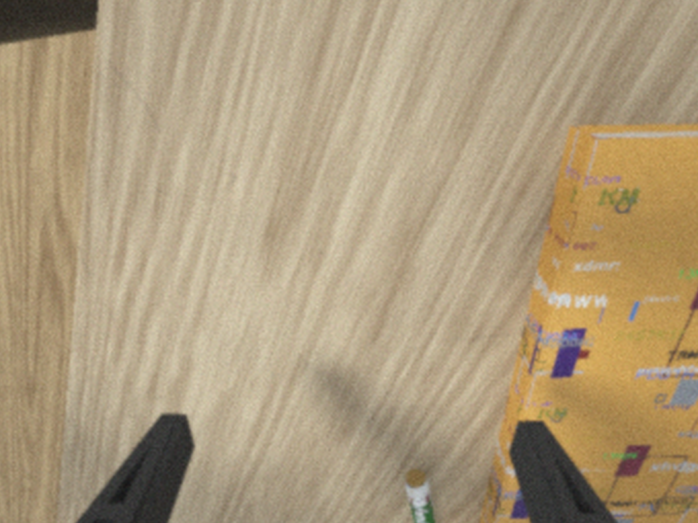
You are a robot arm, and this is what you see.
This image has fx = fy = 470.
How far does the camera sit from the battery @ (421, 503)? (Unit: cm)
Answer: 21.0 cm.
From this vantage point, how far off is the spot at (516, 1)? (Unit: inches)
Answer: 4.8 in.
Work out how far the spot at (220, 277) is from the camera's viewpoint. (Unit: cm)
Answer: 16.1 cm.
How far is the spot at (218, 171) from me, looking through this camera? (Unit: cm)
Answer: 14.2 cm.
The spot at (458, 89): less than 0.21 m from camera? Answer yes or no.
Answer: Yes.
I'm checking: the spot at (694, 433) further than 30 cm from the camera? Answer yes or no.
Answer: No.
